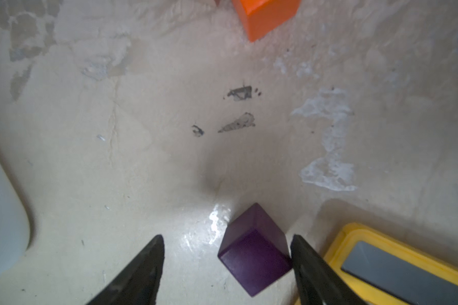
<question>tool tip to the yellow calculator near column 338, row 237, distance please
a. 6 centimetres
b. 12 centimetres</question>
<answer>a. 6 centimetres</answer>
<question>Determine whether the purple cube near column 254, row 247 is positioned to the right of the gripper in the frame.
a. No
b. Yes</question>
<answer>b. Yes</answer>
